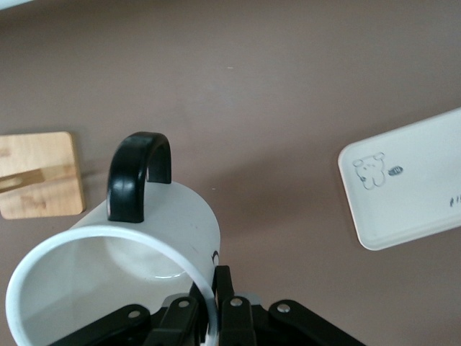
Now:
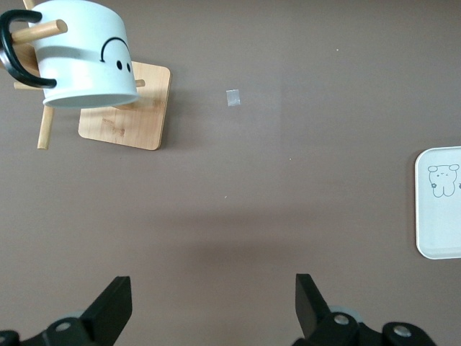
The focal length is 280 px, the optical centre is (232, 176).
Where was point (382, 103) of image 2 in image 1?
[290, 110]
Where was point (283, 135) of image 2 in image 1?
[200, 168]
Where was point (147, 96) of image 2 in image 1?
[55, 165]
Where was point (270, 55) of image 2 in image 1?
[164, 91]
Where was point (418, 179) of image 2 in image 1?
[346, 176]
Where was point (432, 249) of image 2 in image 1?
[375, 239]
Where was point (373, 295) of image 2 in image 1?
[329, 295]
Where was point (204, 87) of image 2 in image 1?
[108, 141]
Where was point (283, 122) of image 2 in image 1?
[196, 155]
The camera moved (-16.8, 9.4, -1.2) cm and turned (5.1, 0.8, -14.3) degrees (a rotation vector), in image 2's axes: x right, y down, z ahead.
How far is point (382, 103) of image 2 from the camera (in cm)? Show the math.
Match in image 1: (290, 110)
Lens distortion: small
Corrected for the turn = (290, 110) rotated by (-5.1, -0.8, 14.3) degrees = (296, 151)
Disparity in x = 296 - 382 = -86 px
Pixels from centre = 296 - 232 = 64 px
Depth = (focal length · move right - pixels from centre · move ahead) / disparity = (280 · (-16.8) - 64 · (-1.2)) / (-86) = (-4704 - (-76.8)) / (-86) = -4627.2 / (-86) = 53.8 cm
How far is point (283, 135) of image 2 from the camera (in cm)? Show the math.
Match in image 1: (200, 168)
Lens distortion: small
Corrected for the turn = (200, 168) rotated by (-5.1, -0.8, 14.3) degrees = (196, 185)
Disparity in x = 196 - 283 = -87 px
Pixels from centre = 196 - 232 = -36 px
Depth = (focal length · move right - pixels from centre · move ahead) / disparity = (280 · (-16.8) - (-36) · (-1.2)) / (-87) = (-4704 - 43.2) / (-87) = -4747.2 / (-87) = 54.6 cm
